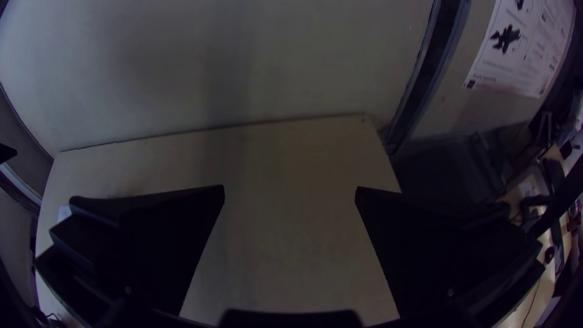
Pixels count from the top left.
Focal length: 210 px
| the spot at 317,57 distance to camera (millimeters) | 397 |
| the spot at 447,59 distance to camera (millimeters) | 385 |
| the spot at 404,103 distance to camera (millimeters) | 511 |
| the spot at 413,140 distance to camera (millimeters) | 647 |
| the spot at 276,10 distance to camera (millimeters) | 312 |
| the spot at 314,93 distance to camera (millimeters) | 468 |
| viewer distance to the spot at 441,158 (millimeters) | 1441 |
